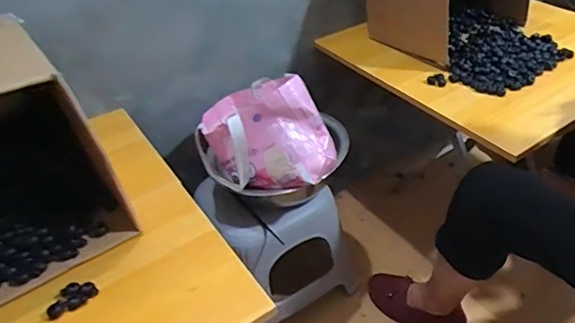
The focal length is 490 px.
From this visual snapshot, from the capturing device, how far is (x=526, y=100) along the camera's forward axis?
35.00 inches

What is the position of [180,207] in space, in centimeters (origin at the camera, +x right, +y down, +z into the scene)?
(-15.2, 6.6, 75.7)

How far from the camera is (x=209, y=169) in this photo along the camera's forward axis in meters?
1.008

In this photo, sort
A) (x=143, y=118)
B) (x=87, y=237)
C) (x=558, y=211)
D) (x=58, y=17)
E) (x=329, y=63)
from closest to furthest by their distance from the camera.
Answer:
(x=87, y=237) → (x=558, y=211) → (x=58, y=17) → (x=143, y=118) → (x=329, y=63)

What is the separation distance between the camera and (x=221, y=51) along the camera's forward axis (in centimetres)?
107.5

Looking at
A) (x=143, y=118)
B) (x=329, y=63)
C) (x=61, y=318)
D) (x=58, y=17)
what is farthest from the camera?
(x=329, y=63)

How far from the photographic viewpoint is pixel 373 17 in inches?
45.62

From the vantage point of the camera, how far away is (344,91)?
4.297 feet

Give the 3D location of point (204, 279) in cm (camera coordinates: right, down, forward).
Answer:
(-10.0, 14.9, 65.3)

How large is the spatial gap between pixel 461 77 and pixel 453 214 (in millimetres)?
290

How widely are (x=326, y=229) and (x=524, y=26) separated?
26.27 inches

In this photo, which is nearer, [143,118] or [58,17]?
[58,17]

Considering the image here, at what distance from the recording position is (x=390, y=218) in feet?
4.823

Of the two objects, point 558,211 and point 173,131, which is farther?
point 173,131

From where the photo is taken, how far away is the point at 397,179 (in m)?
1.434

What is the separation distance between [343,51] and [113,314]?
72.6 centimetres

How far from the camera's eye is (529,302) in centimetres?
108.4

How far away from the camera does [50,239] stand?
0.689 metres

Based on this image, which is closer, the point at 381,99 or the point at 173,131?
the point at 173,131

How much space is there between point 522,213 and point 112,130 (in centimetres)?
74.1

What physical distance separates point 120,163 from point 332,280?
541 mm

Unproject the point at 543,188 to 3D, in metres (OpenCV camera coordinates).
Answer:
(0.443, 0.048, 0.799)

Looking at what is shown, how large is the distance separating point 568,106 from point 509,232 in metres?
0.263
